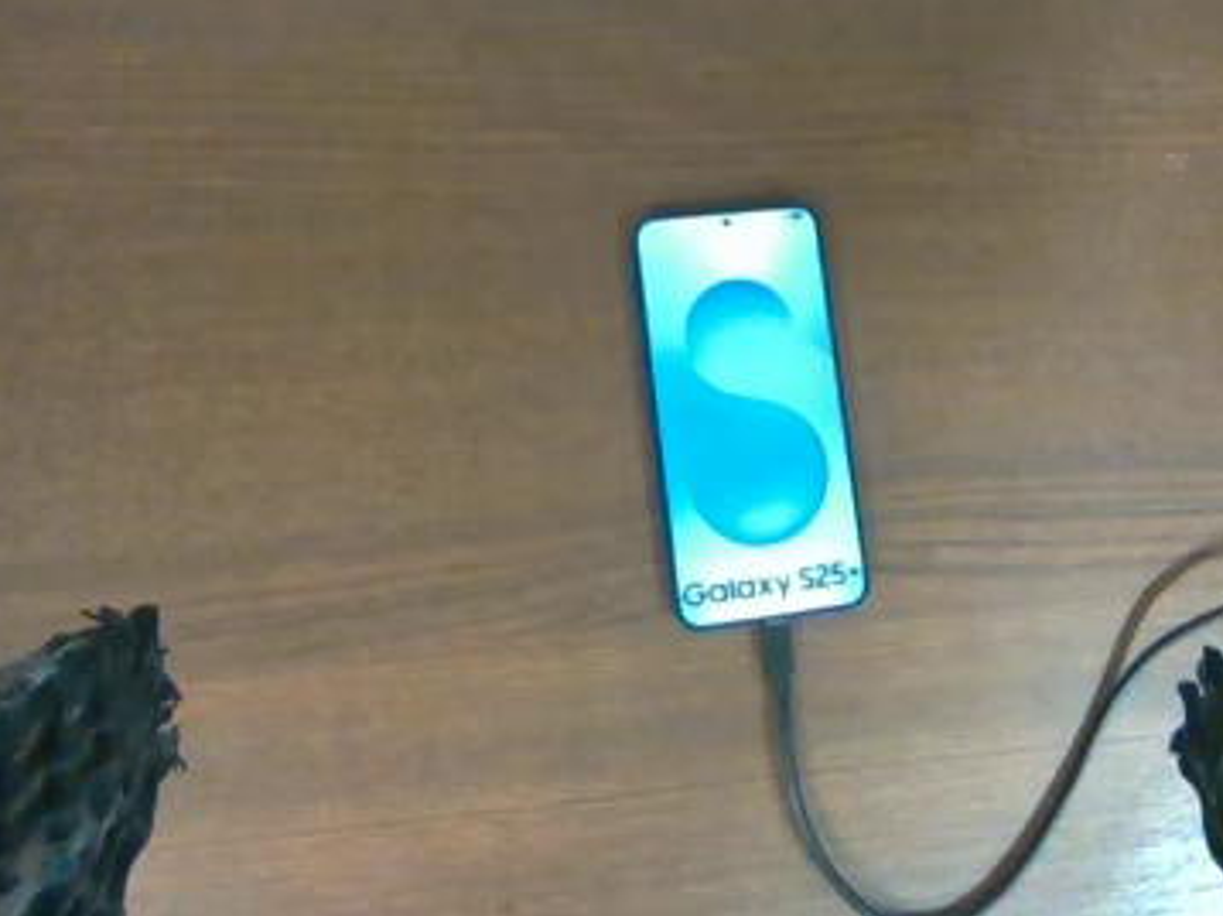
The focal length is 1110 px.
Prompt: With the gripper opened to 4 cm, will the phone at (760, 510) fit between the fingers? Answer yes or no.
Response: No.

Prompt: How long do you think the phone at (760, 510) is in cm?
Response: 15.7 cm.

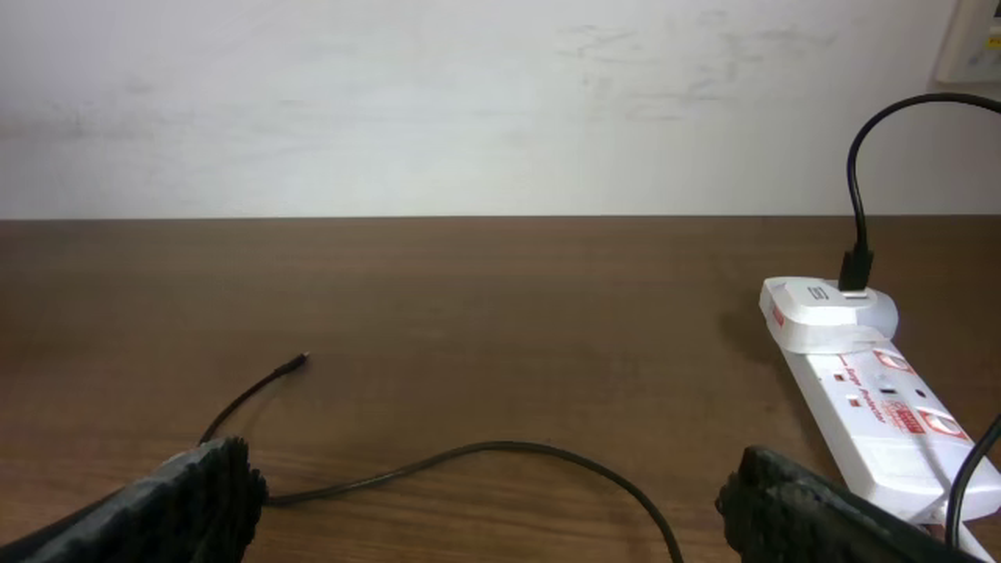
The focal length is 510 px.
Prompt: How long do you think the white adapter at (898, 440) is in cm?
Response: 15.5 cm.

